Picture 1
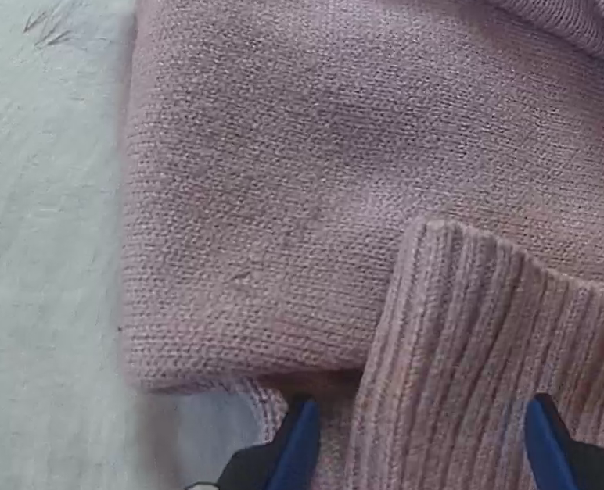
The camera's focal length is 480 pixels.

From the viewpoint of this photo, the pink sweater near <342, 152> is 5.4in away.
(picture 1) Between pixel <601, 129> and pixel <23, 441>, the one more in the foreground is pixel <23, 441>.
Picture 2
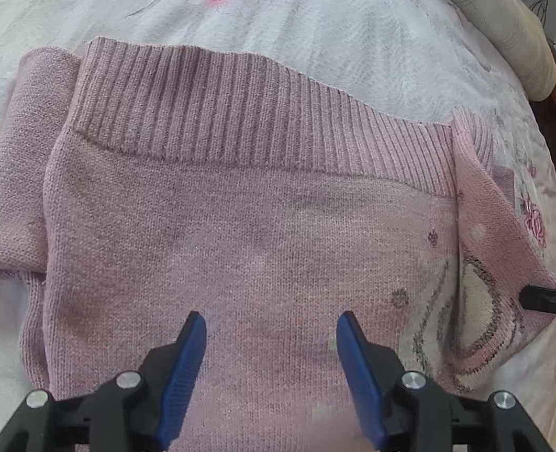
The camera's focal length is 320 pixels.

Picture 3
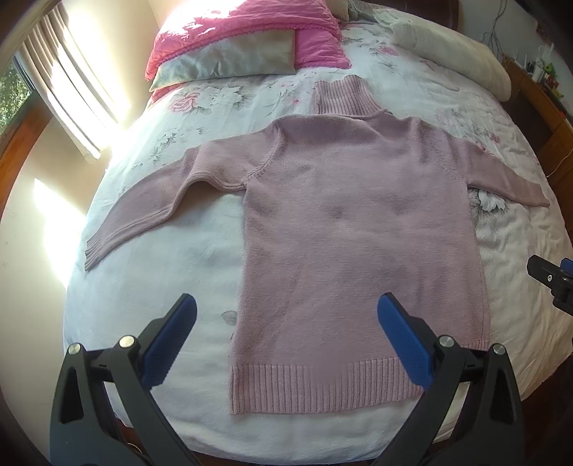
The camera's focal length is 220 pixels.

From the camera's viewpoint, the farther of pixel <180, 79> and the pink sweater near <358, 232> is pixel <180, 79>.
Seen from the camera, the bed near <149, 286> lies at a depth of 12.4in.
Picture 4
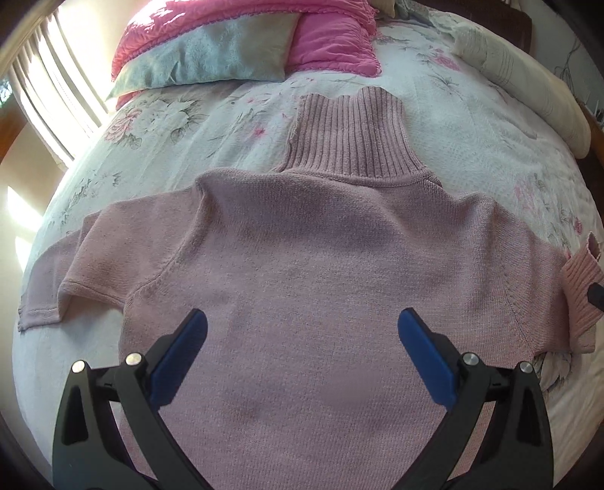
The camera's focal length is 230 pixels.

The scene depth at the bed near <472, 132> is 9.9in.
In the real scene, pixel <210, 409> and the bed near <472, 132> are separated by 18.9in, point to point.
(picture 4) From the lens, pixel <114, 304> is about 8.0in away.
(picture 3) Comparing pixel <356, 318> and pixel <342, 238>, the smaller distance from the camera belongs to pixel <356, 318>.
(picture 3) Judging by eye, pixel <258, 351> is 10.8in from the camera.
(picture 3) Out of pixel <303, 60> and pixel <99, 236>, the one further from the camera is pixel <303, 60>.
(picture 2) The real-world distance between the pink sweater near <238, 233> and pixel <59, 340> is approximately 4.6in.
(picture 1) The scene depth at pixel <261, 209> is 5.1in.
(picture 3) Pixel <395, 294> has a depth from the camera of 11.5in.
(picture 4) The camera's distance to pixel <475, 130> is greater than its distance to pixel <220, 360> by 3.0in.
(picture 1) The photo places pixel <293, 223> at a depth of 5.1in.
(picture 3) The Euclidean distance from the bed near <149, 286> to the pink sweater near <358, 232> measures 14.1in.
